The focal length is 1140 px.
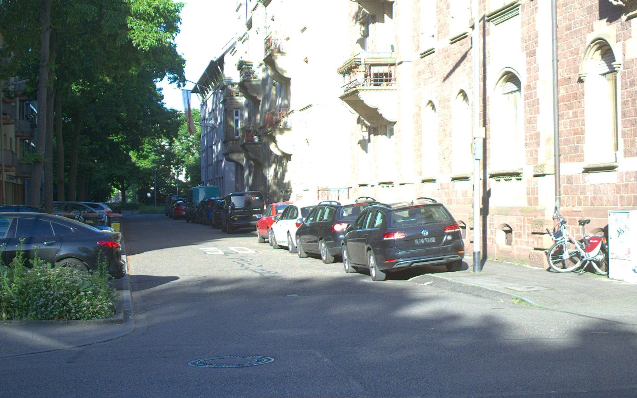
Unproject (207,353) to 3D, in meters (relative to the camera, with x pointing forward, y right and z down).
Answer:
(10.88, -1.05, 1.51)

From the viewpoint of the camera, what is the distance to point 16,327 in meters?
13.9

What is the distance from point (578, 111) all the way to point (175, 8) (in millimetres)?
17189

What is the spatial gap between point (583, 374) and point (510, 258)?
15317 millimetres

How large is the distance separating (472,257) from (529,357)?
590 inches

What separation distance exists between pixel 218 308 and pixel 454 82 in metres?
14.2

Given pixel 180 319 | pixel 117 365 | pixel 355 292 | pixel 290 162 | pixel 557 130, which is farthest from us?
pixel 290 162

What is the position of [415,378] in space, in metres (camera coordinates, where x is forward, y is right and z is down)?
(8.86, 0.77, 1.42)

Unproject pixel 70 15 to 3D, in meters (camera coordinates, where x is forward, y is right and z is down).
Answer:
(40.14, -8.67, -6.31)

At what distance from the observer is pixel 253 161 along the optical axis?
247 ft

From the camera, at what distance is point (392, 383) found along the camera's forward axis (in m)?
8.65

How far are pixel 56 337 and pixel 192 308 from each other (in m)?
3.90

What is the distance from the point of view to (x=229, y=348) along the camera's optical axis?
444 inches

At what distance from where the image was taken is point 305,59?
170 ft

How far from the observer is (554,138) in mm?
21661

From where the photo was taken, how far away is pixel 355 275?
22.8 metres

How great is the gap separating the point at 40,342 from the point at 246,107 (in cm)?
6317

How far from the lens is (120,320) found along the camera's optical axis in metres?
14.9

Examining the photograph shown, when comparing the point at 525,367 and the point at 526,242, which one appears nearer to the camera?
the point at 525,367

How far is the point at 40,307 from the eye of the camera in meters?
14.8

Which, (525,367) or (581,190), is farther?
(581,190)

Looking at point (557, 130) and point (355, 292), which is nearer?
point (355, 292)

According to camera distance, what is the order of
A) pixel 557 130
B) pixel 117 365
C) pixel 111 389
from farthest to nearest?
pixel 557 130 → pixel 117 365 → pixel 111 389
